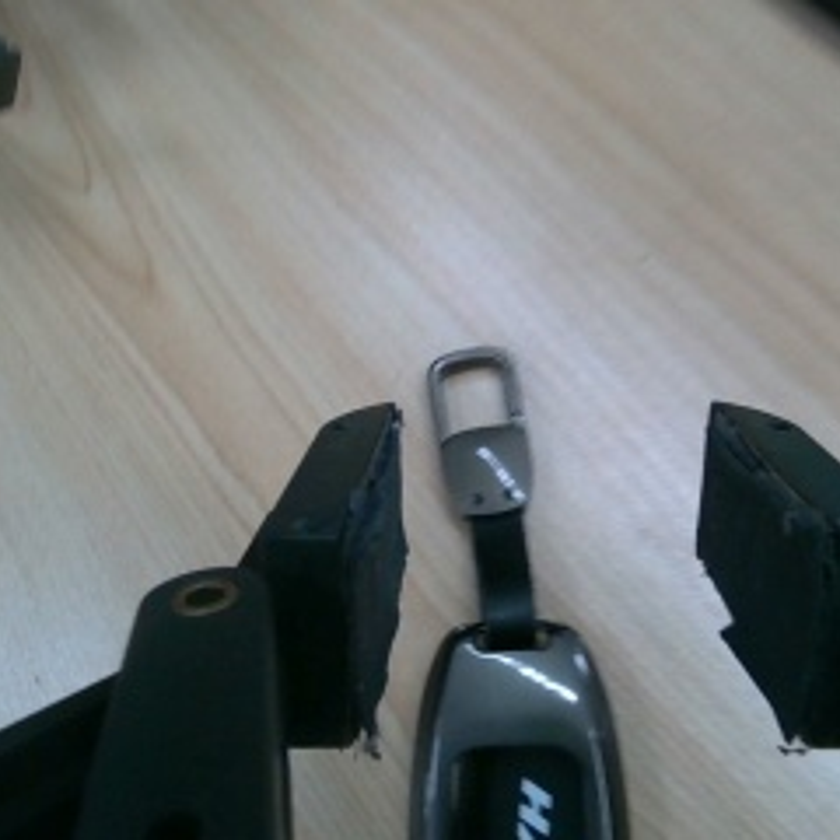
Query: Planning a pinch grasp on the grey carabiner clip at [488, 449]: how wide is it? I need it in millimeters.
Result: 19
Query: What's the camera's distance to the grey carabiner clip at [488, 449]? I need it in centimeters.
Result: 17.3
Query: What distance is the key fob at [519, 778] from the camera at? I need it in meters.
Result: 0.143
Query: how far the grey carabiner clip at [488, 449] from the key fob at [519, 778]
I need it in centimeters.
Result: 6.8
